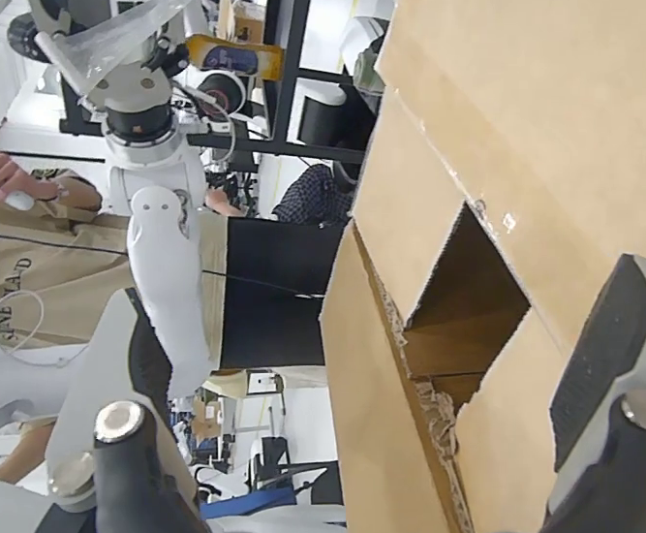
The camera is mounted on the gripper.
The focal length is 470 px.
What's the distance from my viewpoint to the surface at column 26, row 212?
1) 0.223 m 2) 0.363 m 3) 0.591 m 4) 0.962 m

4

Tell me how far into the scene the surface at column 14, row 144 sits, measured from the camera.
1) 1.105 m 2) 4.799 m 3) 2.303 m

2

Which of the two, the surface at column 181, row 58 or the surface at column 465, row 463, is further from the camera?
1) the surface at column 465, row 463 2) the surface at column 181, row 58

2

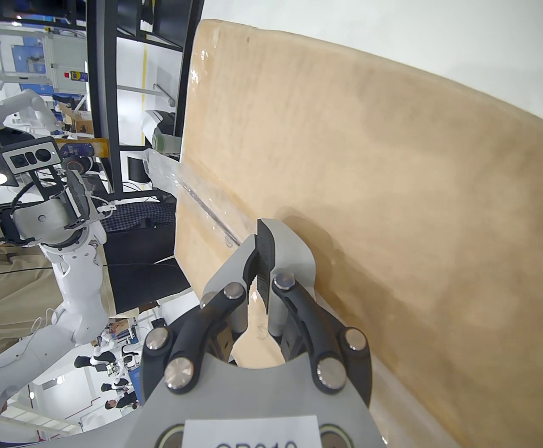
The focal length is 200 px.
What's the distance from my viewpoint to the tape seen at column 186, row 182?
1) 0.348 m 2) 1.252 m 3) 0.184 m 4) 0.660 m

3

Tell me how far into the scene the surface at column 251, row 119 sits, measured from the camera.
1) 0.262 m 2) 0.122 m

2

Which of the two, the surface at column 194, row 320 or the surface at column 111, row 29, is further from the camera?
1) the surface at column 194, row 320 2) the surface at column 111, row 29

2

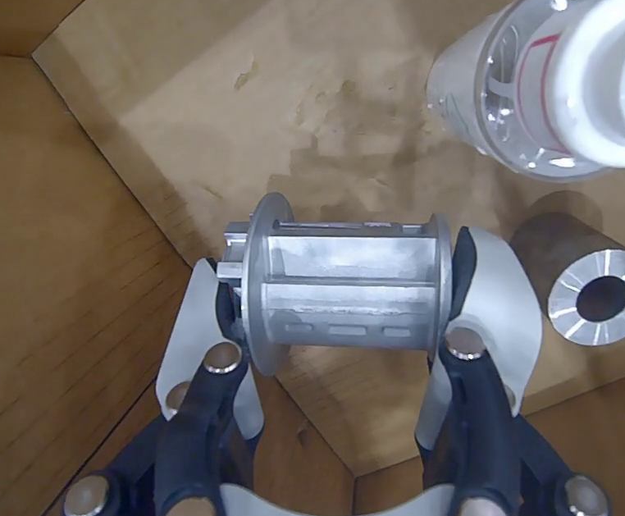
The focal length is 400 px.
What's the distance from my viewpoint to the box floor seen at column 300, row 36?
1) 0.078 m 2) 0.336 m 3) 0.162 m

3

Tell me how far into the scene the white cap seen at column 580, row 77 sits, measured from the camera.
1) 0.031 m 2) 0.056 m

2

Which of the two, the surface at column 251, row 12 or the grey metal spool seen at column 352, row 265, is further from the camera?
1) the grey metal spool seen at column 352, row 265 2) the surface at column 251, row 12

2

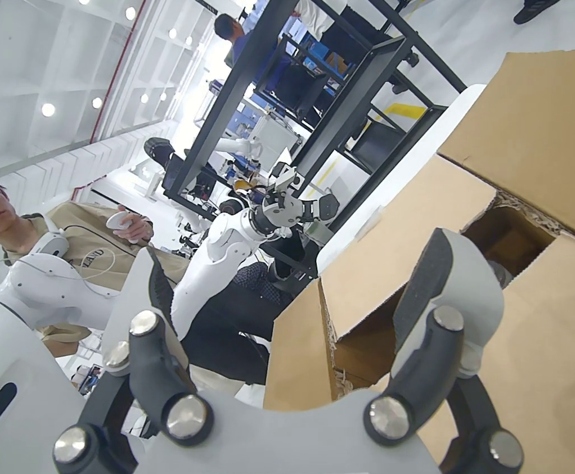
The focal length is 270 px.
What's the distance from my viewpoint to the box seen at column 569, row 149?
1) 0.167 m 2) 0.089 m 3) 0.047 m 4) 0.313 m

1

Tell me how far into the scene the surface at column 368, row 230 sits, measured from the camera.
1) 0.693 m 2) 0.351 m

2

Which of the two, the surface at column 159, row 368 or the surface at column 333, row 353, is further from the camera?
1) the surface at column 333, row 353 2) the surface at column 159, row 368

1

